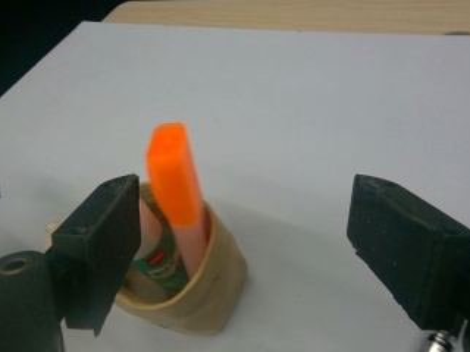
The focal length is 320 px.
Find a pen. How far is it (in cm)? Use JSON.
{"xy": [175, 188], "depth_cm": 12.7}
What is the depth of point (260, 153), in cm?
26.8
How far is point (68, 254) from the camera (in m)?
0.066
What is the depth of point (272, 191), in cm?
24.3
